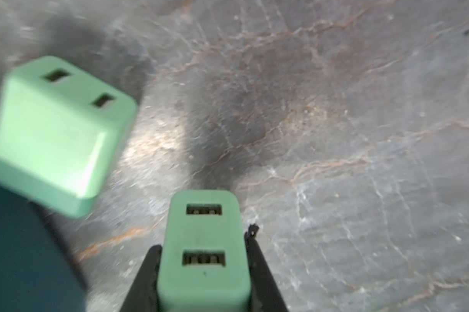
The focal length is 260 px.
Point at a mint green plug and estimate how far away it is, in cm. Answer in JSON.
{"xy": [65, 118], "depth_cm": 8.4}
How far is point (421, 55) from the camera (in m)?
0.089
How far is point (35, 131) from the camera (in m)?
0.087
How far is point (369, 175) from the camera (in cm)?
11.2
